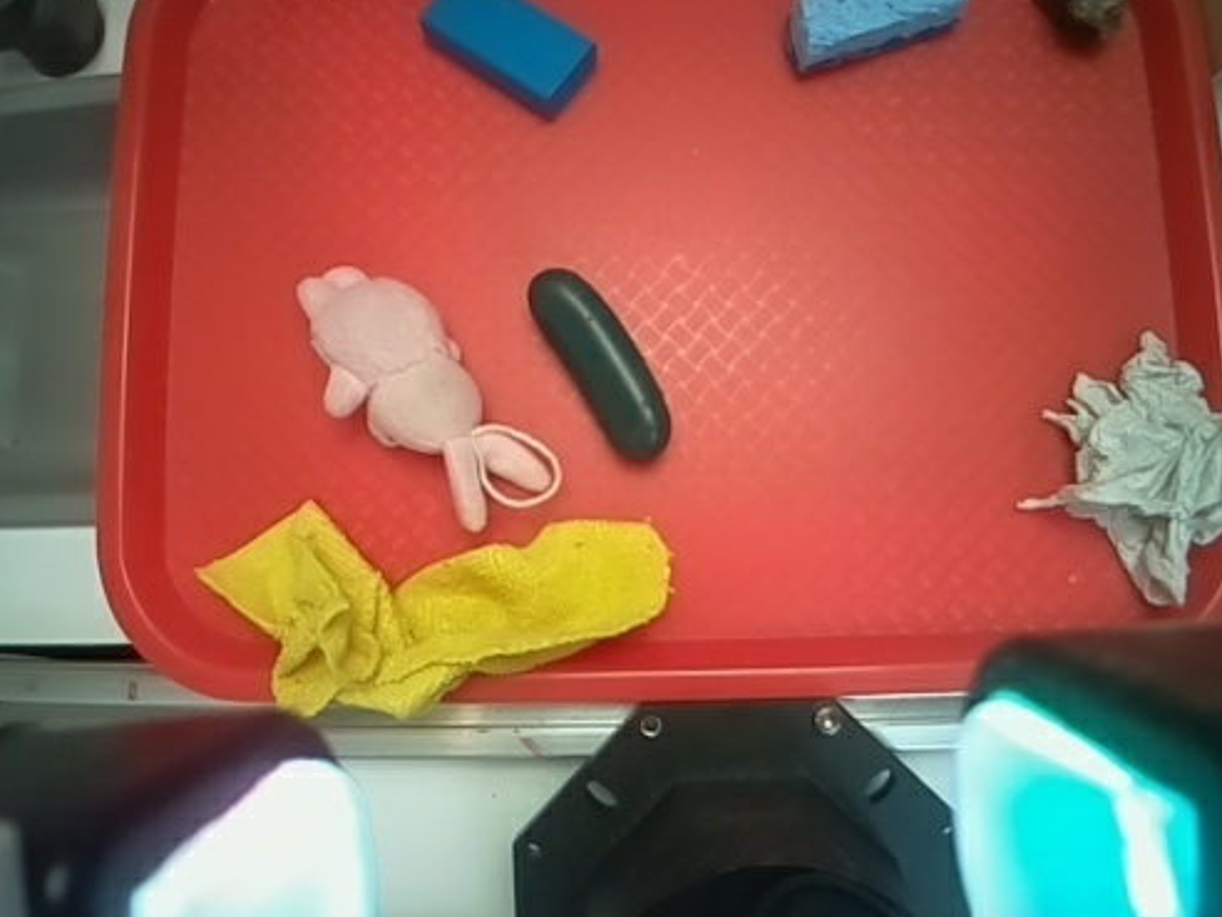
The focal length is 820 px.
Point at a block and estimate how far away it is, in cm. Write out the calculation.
Location: (480, 23)
Opposite edges: (485, 79), (533, 3)
Size in the image = √((533 - 485)² + (79 - 3)²) = 90 px
Actual size ≈ 3.4 cm
Distance = focal length · actual size / size in the image = 820 · 3.4 / 90 = 31.0 cm
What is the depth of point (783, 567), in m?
0.30
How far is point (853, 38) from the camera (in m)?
0.30
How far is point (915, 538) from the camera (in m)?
0.30
